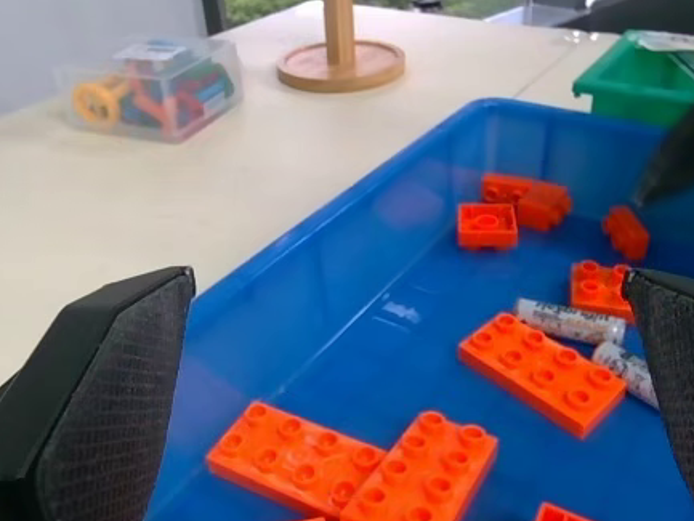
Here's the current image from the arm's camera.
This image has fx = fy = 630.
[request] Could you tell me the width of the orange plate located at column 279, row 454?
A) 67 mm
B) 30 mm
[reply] B)
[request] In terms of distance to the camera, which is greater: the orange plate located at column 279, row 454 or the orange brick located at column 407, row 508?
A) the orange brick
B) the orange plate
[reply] B)
